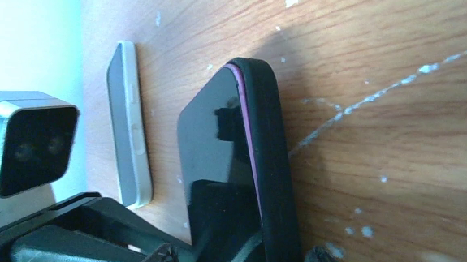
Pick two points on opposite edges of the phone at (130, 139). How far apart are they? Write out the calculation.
Actual span ≈ 15.0 cm
Edge pixels: (119, 42), (138, 207)
Span in pixels = √((138 - 119)² + (207 - 42)²) = 166 px
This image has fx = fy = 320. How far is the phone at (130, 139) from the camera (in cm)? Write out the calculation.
Distance from the camera = focal length · actual span / span in pixels = 320 · 15.0 / 166 = 28.9 cm
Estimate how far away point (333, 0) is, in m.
0.102
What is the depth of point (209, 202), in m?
0.141
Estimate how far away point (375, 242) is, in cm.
9.4
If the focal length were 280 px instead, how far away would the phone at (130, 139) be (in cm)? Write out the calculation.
Distance from the camera = focal length · actual span / span in pixels = 280 · 15.0 / 166 = 25.3 cm
